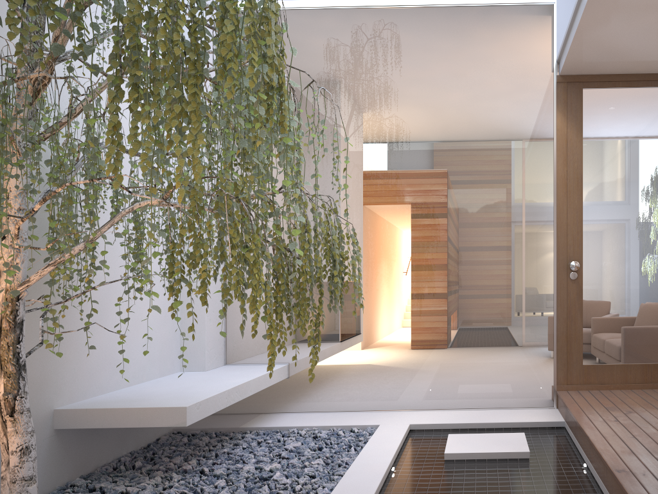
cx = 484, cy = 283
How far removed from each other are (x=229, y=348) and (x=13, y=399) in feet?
7.75

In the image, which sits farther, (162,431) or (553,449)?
(162,431)

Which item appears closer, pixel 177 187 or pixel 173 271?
pixel 177 187

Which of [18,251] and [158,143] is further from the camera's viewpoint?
[18,251]

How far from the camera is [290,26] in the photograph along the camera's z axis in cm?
423

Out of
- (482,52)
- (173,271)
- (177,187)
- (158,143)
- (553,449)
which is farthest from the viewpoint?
(482,52)

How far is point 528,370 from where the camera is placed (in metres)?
4.23

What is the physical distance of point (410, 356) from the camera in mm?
4225

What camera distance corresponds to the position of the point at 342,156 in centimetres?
423

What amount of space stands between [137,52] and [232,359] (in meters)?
3.28

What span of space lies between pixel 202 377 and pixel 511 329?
2212 mm

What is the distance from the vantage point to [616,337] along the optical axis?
167 inches

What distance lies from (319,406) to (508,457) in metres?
1.78

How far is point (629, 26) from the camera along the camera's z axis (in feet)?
11.3

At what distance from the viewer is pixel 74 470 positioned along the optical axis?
291cm

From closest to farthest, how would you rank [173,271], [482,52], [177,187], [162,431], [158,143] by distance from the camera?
[177,187] → [158,143] → [173,271] → [162,431] → [482,52]

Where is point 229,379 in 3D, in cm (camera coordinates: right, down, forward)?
(-164, 63, 356)

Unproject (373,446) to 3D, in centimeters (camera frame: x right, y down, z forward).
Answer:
(-64, 100, 331)

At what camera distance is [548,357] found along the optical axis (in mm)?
4224

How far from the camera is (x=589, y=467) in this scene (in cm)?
297

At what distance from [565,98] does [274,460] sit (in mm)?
3260

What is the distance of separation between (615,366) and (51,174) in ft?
12.0

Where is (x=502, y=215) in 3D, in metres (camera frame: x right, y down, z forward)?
(0.15, -0.53, 4.23)
